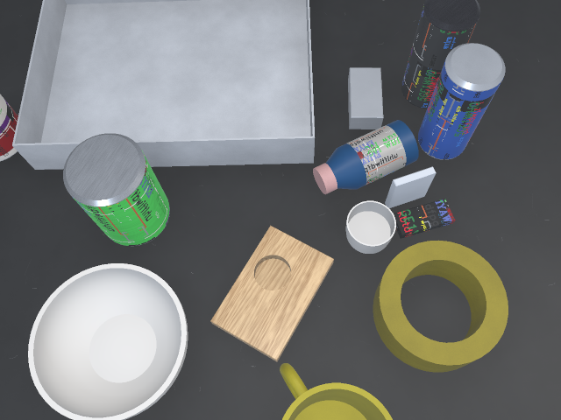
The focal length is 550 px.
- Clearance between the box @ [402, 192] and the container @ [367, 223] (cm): 1
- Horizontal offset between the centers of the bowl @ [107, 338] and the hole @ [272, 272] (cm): 16
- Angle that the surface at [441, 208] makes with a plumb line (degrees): 90
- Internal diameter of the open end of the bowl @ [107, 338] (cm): 13
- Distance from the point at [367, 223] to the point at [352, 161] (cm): 7
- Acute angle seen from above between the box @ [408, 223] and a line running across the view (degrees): 16
